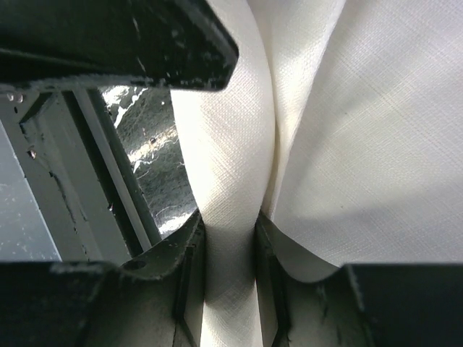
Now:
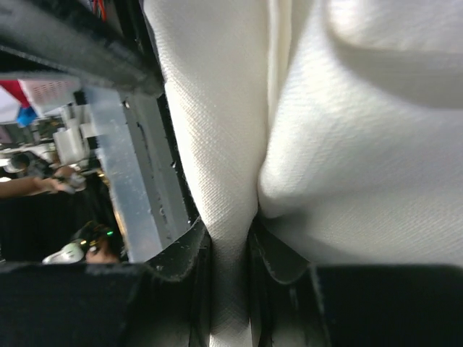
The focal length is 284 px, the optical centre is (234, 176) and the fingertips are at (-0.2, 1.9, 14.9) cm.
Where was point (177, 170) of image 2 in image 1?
[115, 212]
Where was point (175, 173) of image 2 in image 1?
[113, 216]
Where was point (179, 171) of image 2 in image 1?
[119, 213]
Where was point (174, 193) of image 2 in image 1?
[110, 238]
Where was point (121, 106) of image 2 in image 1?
[19, 158]
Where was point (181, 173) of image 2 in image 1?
[121, 215]
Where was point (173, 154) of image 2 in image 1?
[109, 197]
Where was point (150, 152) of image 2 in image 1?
[71, 201]
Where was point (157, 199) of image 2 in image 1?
[83, 253]
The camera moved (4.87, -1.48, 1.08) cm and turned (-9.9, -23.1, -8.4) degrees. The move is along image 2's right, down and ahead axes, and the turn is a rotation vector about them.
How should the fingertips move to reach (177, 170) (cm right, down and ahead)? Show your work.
In image 1: (115, 212)
Lens distortion: small
Corrected for the turn = (115, 212) rotated by (9.9, 23.1, 8.4) degrees = (236, 153)
Parallax in x = 236 - 177 = 59 px
Pixels from centre = 236 - 234 = 2 px
Depth = (focal length · move right - pixels from centre · move ahead) / parallax = (284 · 4.87 - 2 · 1.08) / 59 = (1383.08 - 2.16) / 59 = 1380.92 / 59 = 23.4 cm
Right of the camera = (x - centre x) · depth / focal length = (177 - 234) · 23.4 / 284 = -4.7 cm
Down from the camera = (y - centre y) · depth / focal length = (170 - 176) · 23.4 / 284 = -0.5 cm
Offset = (right, down, depth) - fingertips = (-4.7, -0.5, 23.4) - (-0.2, 1.9, 14.9) = (-4.5, -2.4, 8.5) cm
Would closing now pinch that exact spot? no
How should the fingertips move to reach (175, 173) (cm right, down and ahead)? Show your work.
In image 1: (113, 216)
Lens distortion: small
Corrected for the turn = (113, 216) rotated by (9.9, 23.1, 8.4) degrees = (234, 156)
Parallax in x = 234 - 175 = 59 px
Pixels from centre = 234 - 234 = 0 px
Depth = (focal length · move right - pixels from centre · move ahead) / parallax = (284 · 4.87 - 0 · 1.08) / 59 = (1383.08 - 0) / 59 = 1383.08 / 59 = 23.4 cm
Right of the camera = (x - centre x) · depth / focal length = (175 - 234) · 23.4 / 284 = -4.9 cm
Down from the camera = (y - centre y) · depth / focal length = (173 - 176) · 23.4 / 284 = -0.2 cm
Offset = (right, down, depth) - fingertips = (-4.9, -0.2, 23.4) - (-0.2, 1.9, 14.9) = (-4.7, -2.1, 8.5) cm
Would closing now pinch that exact spot? no
